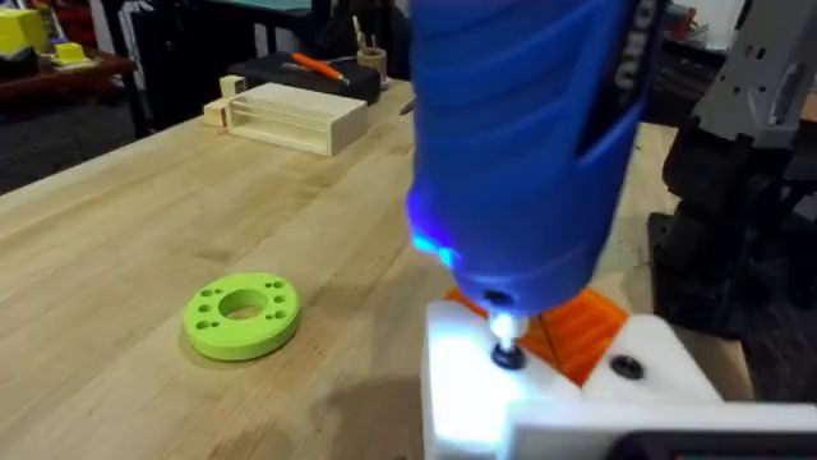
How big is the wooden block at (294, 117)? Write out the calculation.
Physical size: about 21.2 cm
Edges: (227, 104), (365, 132)
Size in the image = sqrt((365 - 227)^2 + (132 - 104)^2) = 141 px
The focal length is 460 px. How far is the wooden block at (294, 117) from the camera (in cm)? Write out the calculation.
Distance = focal length * physical size / size in the image = 460 * 21.2 / 141 = 69.2 cm
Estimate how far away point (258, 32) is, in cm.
257.5
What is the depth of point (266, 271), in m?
0.445
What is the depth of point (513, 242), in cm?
11.0
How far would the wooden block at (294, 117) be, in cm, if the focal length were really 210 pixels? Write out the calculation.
Distance = focal length * physical size / size in the image = 210 * 21.2 / 141 = 31.6 cm
